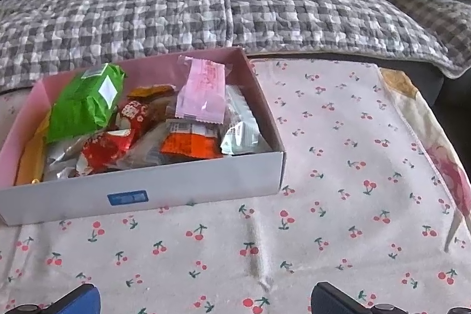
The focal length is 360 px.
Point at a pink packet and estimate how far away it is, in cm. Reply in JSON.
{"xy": [201, 96], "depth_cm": 27.8}
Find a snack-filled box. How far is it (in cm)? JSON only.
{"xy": [249, 174], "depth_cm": 27.1}
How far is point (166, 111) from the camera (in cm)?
32.6
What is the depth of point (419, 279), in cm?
22.3
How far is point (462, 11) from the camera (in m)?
0.43
